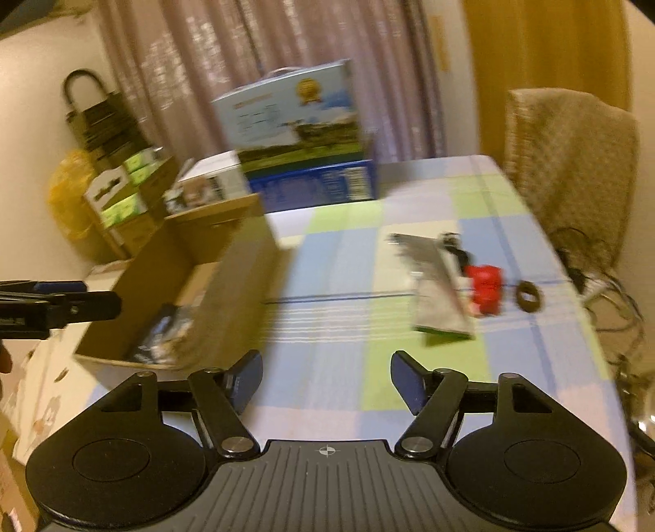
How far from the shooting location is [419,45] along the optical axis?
1.048 meters

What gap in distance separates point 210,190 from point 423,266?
54.2 centimetres

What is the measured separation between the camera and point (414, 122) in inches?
52.21

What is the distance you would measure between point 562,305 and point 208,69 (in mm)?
1856

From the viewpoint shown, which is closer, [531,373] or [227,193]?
[531,373]

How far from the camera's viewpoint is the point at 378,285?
447 millimetres

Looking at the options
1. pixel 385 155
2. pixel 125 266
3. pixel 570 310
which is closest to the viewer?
pixel 570 310

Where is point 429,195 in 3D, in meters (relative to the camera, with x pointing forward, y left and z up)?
(0.587, -0.211, 0.178)

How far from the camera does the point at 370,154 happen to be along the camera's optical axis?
0.613m

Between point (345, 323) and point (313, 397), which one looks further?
point (345, 323)

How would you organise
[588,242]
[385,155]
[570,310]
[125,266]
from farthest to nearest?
[385,155] > [125,266] > [588,242] > [570,310]

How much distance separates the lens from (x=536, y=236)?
42.7 cm

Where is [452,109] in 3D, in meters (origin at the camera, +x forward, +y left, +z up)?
(0.930, -0.465, 0.642)

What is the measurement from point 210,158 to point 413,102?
1.046m

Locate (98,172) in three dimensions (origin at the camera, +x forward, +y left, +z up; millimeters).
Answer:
(1293, 1294, 622)

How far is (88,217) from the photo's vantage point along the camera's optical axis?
4.090 ft

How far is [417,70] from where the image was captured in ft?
3.748

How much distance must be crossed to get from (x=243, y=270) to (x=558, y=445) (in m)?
0.407

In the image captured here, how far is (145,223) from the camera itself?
118.6cm

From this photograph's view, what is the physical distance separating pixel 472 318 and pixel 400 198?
1.080ft

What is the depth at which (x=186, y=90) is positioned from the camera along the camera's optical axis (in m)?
1.410

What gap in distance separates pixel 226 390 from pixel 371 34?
1.569 metres

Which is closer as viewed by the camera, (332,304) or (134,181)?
(332,304)
